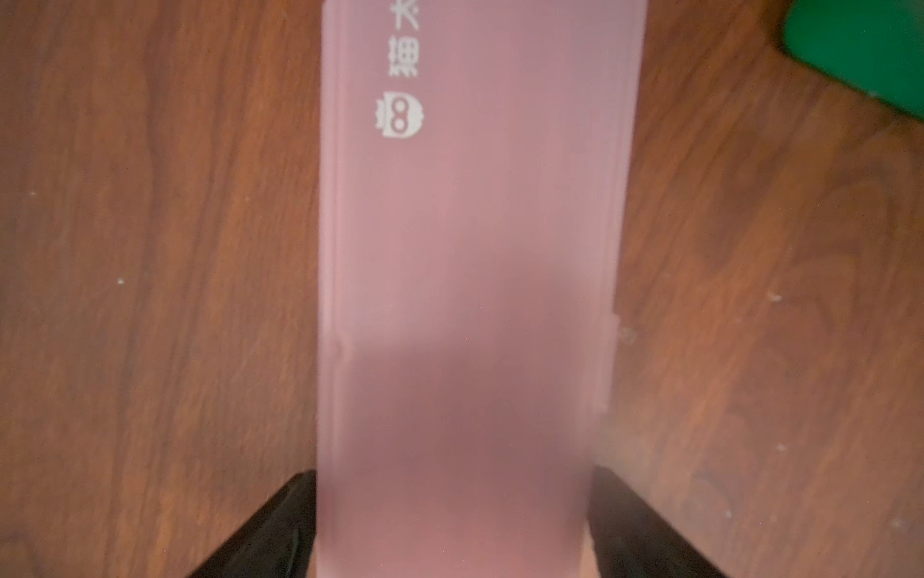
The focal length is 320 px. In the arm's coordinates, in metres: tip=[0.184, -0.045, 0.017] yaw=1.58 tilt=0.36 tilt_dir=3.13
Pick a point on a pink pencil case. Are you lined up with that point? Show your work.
Pink pencil case: at (479, 97)
Where the gripper would land: (455, 461)
Error right in the image: about 0.007 m
Error up in the image: about 0.101 m
Image right, in the arm's axes = (cos(yaw), sin(yaw)) = (cos(1.58), sin(1.58)) = (-0.009, 1.000)
Image up, in the arm's axes = (-sin(yaw), cos(yaw)) = (-1.000, -0.009)
Move = error right * image right + error up * image up = 0.007 * (-0.009, 1.000) + 0.101 * (-1.000, -0.009) = (-0.101, 0.006) m
Goal = tip + move = (0.184, -0.045) + (-0.101, 0.006) = (0.083, -0.039) m
Length of the move = sqrt((-0.101)^2 + 0.006^2) = 0.101 m
Lined up (within 0.02 m)? 0.101 >= 0.02, so no
